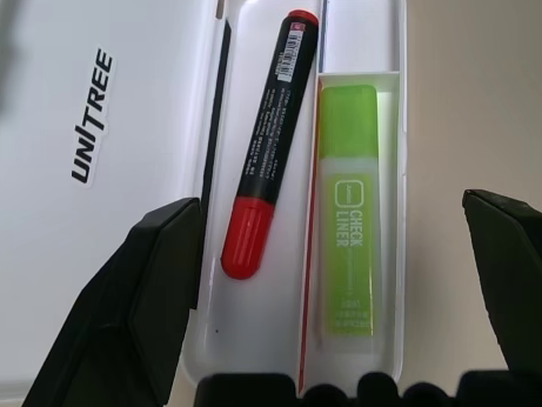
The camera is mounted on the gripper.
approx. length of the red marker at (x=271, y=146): 13 cm
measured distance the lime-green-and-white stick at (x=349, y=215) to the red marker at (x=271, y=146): 5 cm
